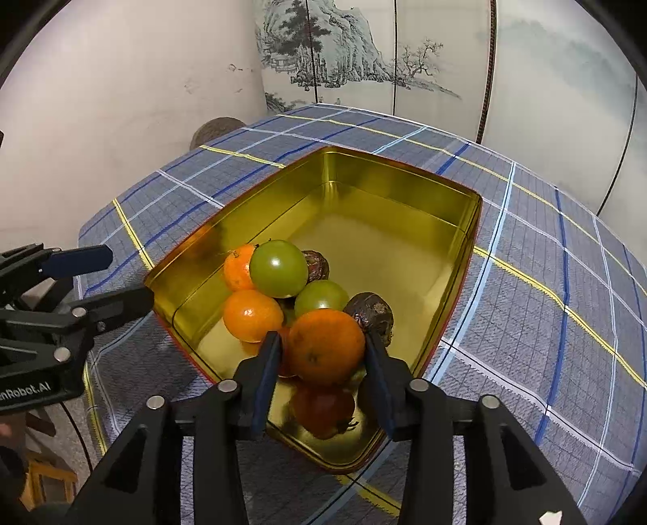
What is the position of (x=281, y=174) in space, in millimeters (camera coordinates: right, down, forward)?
(-37, -93, 217)

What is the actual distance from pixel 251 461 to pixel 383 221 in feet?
0.744

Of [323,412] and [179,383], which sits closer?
[323,412]

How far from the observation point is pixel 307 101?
1.220 meters

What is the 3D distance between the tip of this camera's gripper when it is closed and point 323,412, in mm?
38

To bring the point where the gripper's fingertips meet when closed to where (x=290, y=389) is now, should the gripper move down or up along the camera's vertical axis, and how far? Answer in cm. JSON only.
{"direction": "down", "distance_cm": 3.5}

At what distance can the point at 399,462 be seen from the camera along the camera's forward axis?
0.107 m

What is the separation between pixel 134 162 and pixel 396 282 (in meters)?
1.639

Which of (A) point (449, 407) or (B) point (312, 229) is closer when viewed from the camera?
(A) point (449, 407)

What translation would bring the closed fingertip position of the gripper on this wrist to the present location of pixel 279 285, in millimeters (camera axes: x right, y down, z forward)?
(-25, -30, 14)

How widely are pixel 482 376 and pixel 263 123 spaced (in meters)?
0.609

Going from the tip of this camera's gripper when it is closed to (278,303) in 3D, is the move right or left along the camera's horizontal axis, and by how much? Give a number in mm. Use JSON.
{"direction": "left", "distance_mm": 31}

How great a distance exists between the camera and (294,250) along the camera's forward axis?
14.6cm

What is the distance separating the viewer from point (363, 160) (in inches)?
9.34

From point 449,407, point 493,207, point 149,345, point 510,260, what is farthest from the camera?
point 493,207

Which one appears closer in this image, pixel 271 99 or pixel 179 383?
pixel 179 383

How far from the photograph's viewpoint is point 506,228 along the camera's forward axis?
0.223 meters

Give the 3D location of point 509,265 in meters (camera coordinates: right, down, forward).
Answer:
(0.182, -0.008, 0.190)

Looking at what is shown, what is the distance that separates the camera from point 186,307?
0.183m

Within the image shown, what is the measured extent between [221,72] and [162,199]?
4.928ft

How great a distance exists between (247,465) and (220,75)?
1.839 meters

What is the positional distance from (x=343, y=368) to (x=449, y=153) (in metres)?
0.407

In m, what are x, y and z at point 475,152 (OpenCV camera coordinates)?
(0.291, -0.228, 0.360)

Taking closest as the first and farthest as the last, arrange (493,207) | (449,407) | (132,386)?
(449,407)
(132,386)
(493,207)

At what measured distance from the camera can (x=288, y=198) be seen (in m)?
0.243

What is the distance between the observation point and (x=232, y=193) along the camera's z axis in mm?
292

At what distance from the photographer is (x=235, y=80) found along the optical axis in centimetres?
121.6
